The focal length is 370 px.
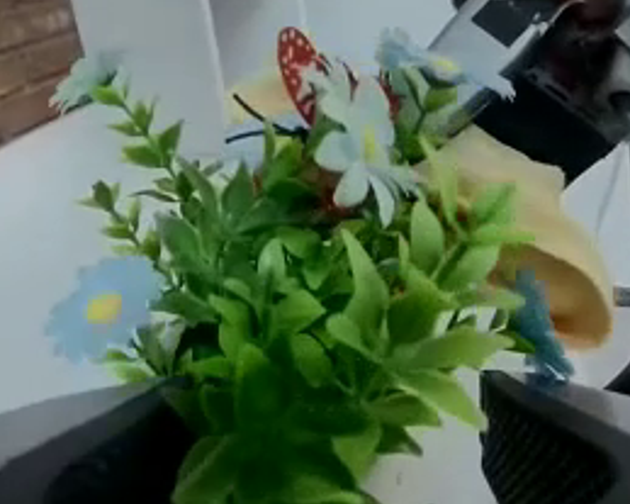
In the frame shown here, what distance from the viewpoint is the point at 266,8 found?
22.29 inches

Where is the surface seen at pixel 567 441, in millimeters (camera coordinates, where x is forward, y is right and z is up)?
(67, 54, -43)

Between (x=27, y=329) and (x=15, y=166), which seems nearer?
(x=27, y=329)

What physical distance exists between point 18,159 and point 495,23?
1.722 ft

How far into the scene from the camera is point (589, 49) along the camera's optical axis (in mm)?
129

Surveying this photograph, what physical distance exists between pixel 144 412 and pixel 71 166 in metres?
0.51

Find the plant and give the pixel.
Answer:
(295, 334)

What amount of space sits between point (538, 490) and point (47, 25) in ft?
2.33

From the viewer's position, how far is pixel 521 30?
0.370 ft

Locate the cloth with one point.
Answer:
[563, 269]

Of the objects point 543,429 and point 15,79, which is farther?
point 15,79

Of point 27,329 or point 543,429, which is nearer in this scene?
point 543,429

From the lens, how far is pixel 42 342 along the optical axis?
24.9cm

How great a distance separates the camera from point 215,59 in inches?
15.29

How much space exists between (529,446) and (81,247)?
0.39 meters

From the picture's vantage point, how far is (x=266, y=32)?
1.956 feet

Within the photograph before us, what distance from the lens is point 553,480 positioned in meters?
0.07

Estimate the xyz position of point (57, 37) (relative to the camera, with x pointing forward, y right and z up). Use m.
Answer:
(0.455, -0.412, 0.319)

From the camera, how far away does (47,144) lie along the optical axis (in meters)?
0.42
